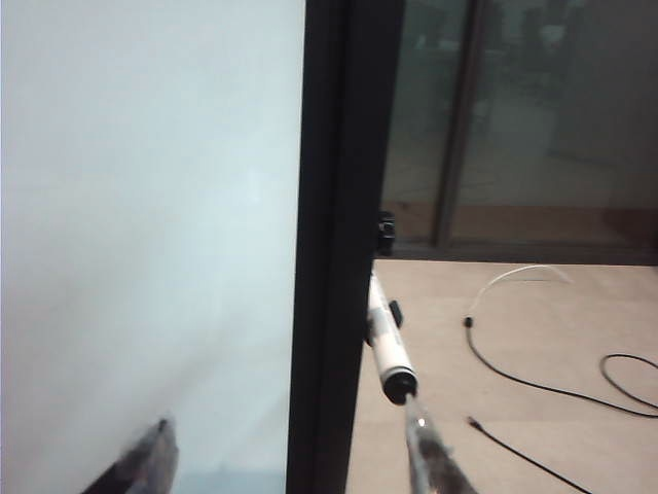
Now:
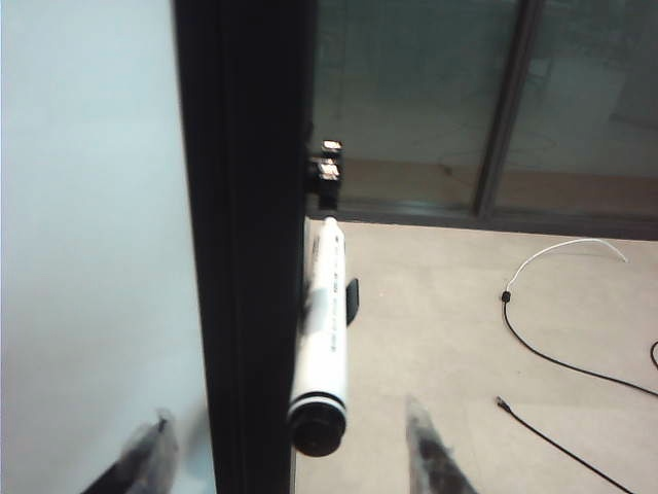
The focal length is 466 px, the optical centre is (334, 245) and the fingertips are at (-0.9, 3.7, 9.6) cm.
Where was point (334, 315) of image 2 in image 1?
[391, 323]
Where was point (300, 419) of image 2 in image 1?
[392, 382]
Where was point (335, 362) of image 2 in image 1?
[402, 351]
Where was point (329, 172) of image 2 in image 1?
[387, 231]
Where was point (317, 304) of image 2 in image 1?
[378, 317]
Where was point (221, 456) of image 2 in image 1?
[295, 442]
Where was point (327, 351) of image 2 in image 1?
[395, 344]
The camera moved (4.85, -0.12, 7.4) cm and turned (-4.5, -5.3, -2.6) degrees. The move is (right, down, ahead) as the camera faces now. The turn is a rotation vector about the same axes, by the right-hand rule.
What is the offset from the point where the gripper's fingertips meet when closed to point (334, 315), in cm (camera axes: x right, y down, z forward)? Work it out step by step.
Match in image 1: (391, 323)
Lens distortion: small
Without the rotation = (391, 323) rotated by (4.5, 5.3, 2.6) degrees = (432, 290)
Parallax in x = 432 − 334 = 98 px
Pixels from centre = 432 − 334 = 98 px
Depth = (focal length × move right − pixels from centre × move ahead) / parallax = (466 × 4.85 − 98 × 7.4) / 98 = (2260.1 − 725.2) / 98 = 1534.9 / 98 = 15.7 cm
Right of the camera = (x − centre x) × depth / focal length = (334 − 334) × 15.7 / 466 = 0.0 cm
Down from the camera = (y − centre y) × depth / focal length = (315 − 245) × 15.7 / 466 = 2.4 cm
From the fingertips = (right, down, depth) − fingertips = (0.0, 2.4, 15.7) − (-0.9, 3.7, 9.6) = (0.9, -1.3, 6.1) cm
If I closed now, would that point be between the fingertips? no
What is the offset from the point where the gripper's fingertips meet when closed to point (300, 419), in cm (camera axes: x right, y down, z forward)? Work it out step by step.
Match in image 1: (392, 382)
Lens distortion: small
Without the rotation = (392, 382) rotated by (4.5, 5.3, 2.6) degrees = (429, 348)
Parallax in x = 429 − 300 = 129 px
Pixels from centre = 429 − 334 = 95 px
Depth = (focal length × move right − pixels from centre × move ahead) / parallax = (466 × 4.85 − 95 × 7.4) / 129 = (2260.1 − 703) / 129 = 1557.1 / 129 = 12.1 cm
Right of the camera = (x − centre x) × depth / focal length = (300 − 334) × 12.1 / 466 = -0.9 cm
Down from the camera = (y − centre y) × depth / focal length = (419 − 245) × 12.1 / 466 = 4.5 cm
From the fingertips = (right, down, depth) − fingertips = (-0.9, 4.5, 12.1) − (-0.9, 3.7, 9.6) = (0.0, 0.8, 2.5) cm
If I closed now, would that point be between the fingertips? no
